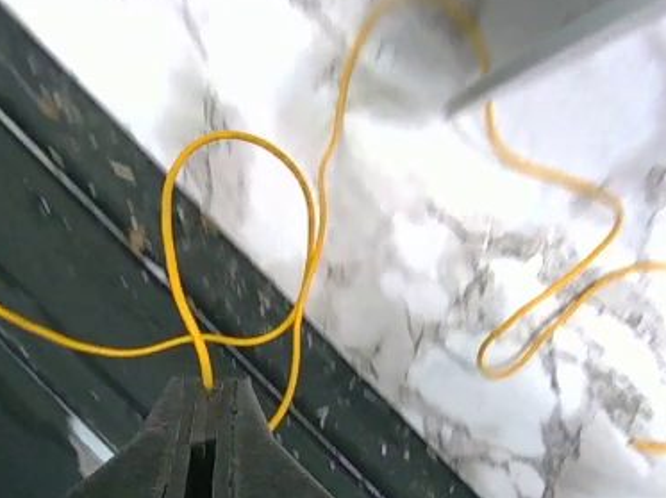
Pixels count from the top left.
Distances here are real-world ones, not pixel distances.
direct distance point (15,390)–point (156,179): 4.0 in
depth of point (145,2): 10.3 in
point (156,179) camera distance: 10.4 in
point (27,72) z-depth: 10.3 in
